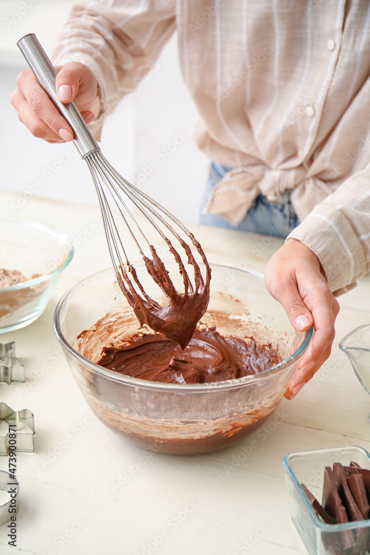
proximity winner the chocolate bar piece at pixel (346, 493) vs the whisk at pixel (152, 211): chocolate bar piece
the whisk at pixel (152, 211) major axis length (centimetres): 30.0
